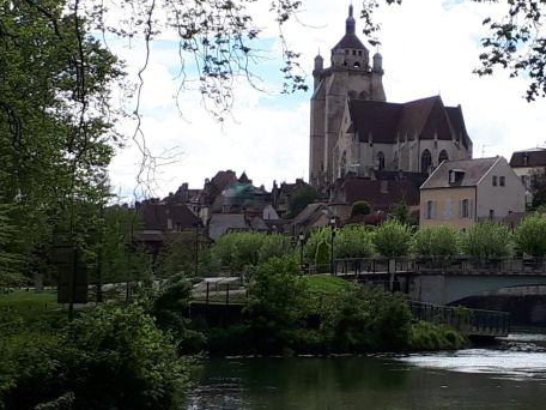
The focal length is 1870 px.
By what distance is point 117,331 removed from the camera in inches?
856

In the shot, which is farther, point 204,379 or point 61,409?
point 204,379

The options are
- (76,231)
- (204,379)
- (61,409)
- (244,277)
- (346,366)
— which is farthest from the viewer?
(244,277)

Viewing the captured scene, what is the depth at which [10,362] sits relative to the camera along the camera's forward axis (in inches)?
720

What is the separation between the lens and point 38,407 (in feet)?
63.6

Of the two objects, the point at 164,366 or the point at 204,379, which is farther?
the point at 204,379

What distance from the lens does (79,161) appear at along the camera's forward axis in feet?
107

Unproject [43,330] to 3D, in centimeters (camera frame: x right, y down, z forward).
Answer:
(-262, 143, 2152)

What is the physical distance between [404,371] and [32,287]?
16.5 meters

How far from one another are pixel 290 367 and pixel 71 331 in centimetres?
1920

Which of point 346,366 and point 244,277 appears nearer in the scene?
point 346,366

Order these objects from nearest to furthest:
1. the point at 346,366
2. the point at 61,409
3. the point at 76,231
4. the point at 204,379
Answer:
the point at 61,409 → the point at 76,231 → the point at 204,379 → the point at 346,366

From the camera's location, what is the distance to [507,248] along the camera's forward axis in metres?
75.1

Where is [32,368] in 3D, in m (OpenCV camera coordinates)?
(-2.51, 1.71, 19.68)

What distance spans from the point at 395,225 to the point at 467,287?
1681 centimetres

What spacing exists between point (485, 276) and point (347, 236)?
1628 cm

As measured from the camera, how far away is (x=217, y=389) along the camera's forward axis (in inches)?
1273

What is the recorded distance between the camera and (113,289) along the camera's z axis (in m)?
42.9

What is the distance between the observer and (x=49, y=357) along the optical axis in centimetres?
2048

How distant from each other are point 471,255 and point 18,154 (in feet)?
187

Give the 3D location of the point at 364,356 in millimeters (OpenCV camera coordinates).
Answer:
(2301, 3799, 46745)

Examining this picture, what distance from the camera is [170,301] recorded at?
43855mm

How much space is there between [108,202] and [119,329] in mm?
22247
